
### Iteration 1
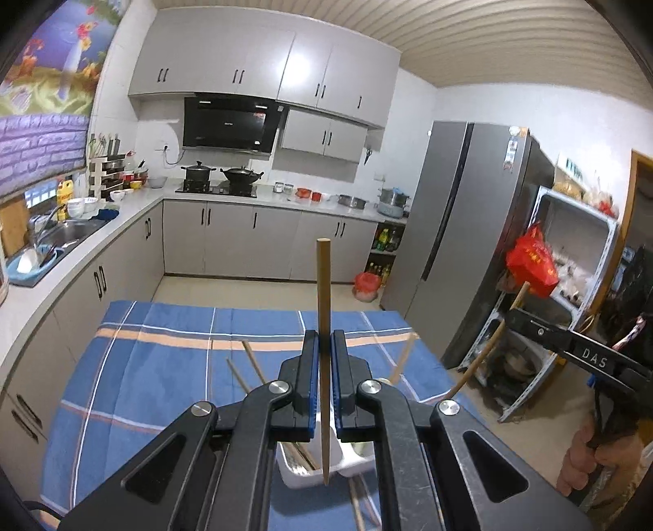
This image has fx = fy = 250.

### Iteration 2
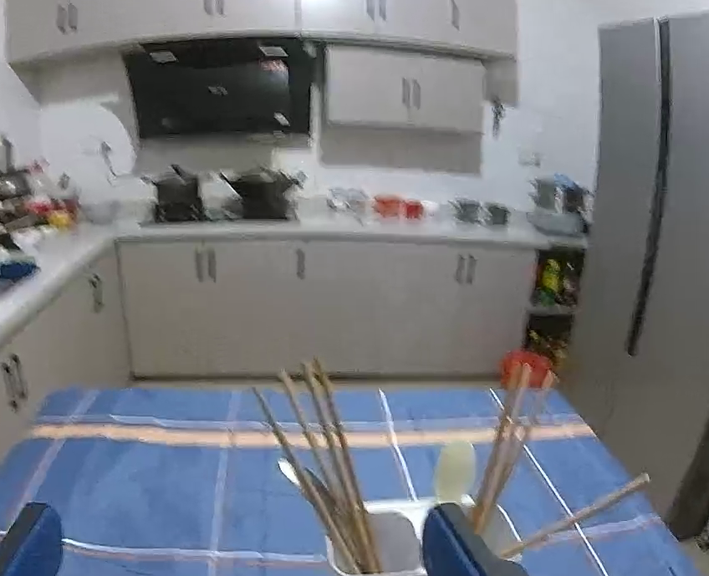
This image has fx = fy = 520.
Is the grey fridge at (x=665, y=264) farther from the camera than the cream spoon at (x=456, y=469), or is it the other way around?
grey fridge
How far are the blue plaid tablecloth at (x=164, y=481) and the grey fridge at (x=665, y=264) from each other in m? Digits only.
1.69
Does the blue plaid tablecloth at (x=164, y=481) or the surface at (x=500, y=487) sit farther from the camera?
blue plaid tablecloth at (x=164, y=481)
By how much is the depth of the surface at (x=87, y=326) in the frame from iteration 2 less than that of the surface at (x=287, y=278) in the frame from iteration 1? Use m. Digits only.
0.71
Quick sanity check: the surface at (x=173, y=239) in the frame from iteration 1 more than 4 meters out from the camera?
no
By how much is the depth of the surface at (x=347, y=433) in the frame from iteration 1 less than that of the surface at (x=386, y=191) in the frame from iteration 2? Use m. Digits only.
2.73
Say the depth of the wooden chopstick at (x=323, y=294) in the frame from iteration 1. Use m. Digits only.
0.11
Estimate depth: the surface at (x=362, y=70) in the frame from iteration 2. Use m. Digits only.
2.32
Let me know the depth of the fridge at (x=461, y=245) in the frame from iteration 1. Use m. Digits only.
1.45
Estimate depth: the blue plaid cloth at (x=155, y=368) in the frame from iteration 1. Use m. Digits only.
0.36
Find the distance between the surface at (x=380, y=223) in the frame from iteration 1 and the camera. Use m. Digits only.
2.47
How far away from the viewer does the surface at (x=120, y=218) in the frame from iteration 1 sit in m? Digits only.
1.03
